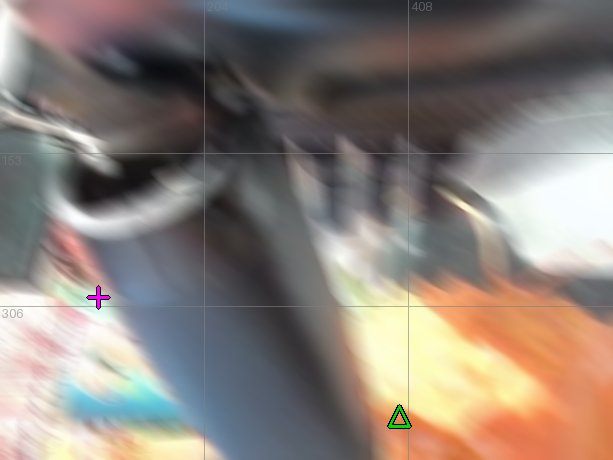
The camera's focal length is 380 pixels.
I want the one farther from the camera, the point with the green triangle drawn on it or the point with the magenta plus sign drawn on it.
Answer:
The point with the magenta plus sign drawn on it.
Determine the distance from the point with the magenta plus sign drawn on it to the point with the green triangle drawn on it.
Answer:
55.3 cm.
